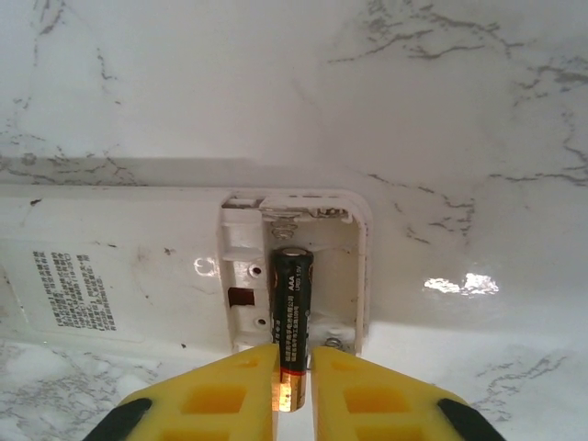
Which direction, right or left, would you tug the remote to get it nearer the middle of the image?
Options: right | left
right
To tow the remote over to the battery at 291,303, which way should the robot drag it, right or left?
Options: right | left
right
